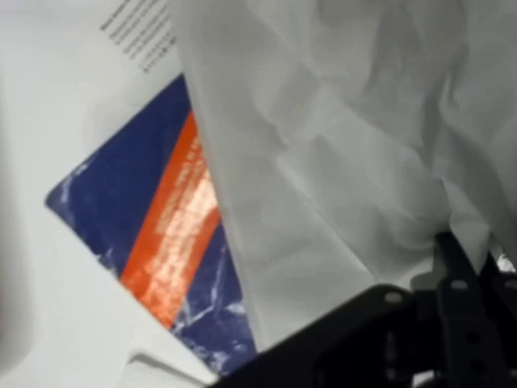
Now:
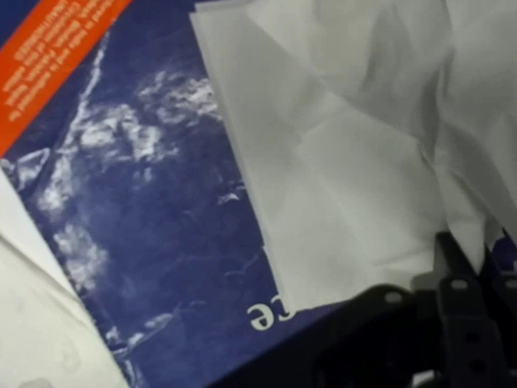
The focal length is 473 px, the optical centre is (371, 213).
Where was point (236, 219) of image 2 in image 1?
hidden
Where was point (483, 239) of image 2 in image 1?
moved
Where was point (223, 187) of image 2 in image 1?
hidden
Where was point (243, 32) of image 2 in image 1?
[378, 151]
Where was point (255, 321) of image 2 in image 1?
out of view
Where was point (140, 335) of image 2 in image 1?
out of view
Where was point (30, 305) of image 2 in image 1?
out of view
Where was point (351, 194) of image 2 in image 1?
out of view
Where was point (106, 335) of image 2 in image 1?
out of view
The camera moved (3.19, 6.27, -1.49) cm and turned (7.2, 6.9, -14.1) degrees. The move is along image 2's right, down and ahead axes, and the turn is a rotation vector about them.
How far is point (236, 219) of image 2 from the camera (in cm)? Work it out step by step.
In image 1: hidden, so can't triangulate
Depth by eye ≈ 18.0 cm
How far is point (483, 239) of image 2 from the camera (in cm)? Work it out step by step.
In image 1: it moved, so can't triangulate
Depth by eye ≈ 15.2 cm
